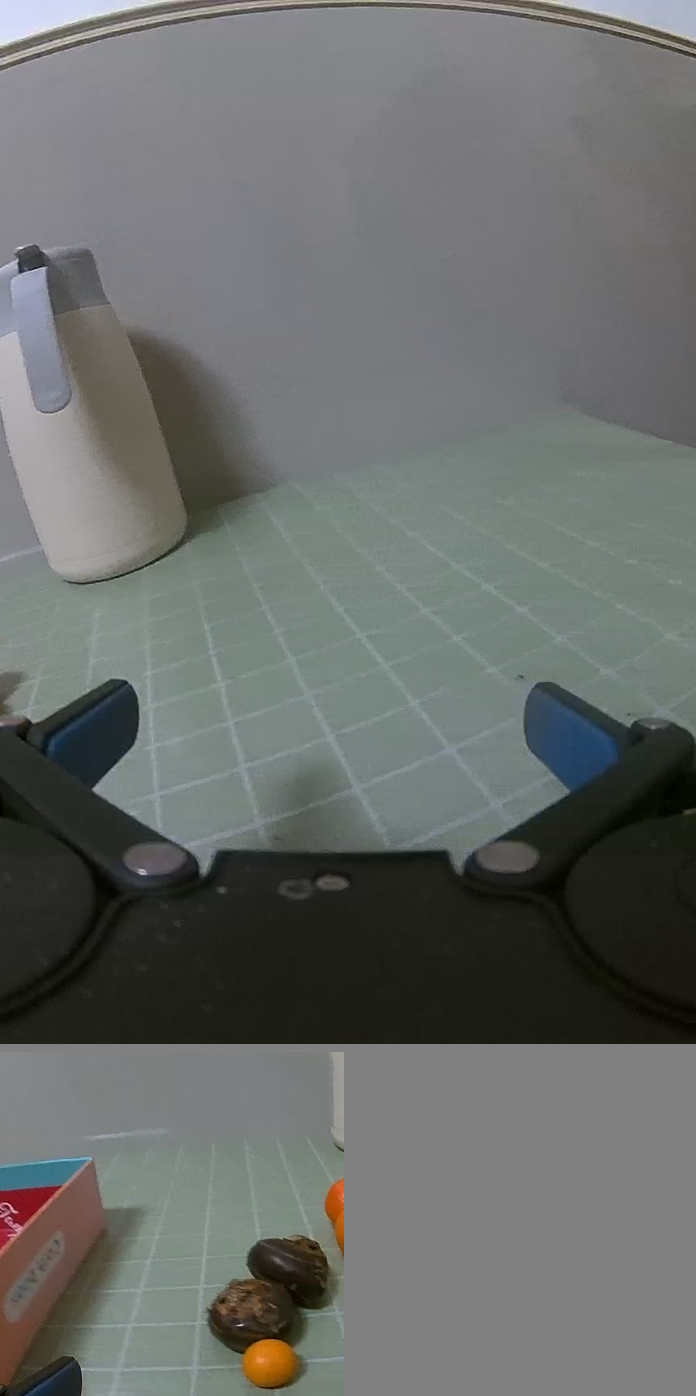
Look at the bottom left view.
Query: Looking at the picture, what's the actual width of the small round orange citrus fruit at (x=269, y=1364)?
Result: 27 mm.
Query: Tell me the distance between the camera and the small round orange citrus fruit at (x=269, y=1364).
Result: 182 mm.
